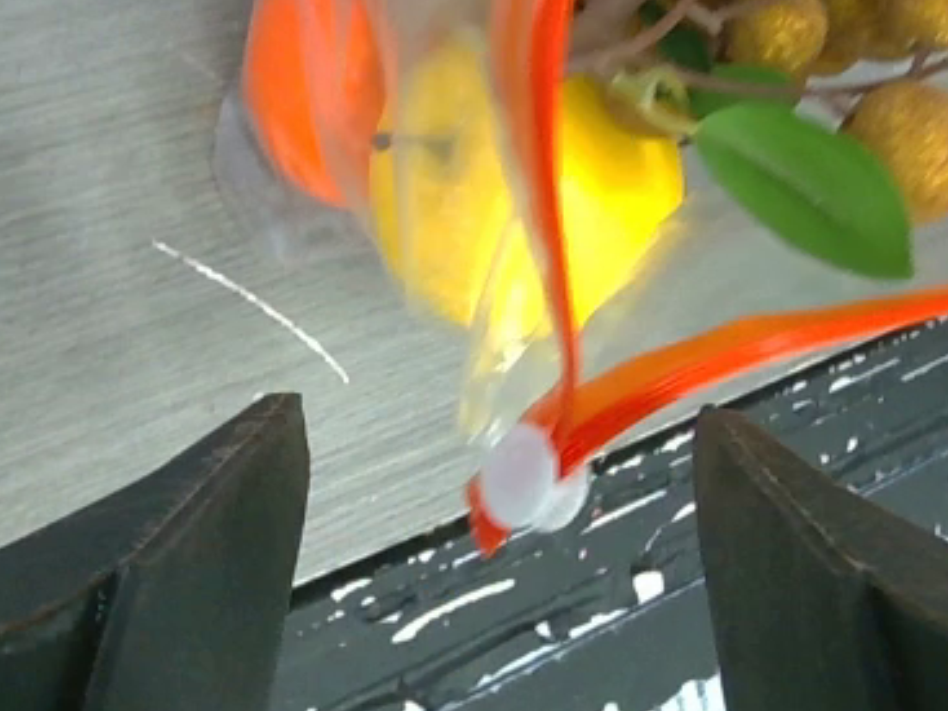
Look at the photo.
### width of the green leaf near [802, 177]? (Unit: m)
0.021m

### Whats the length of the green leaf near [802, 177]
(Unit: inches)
1.6in

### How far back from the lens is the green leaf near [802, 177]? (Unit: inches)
7.0in

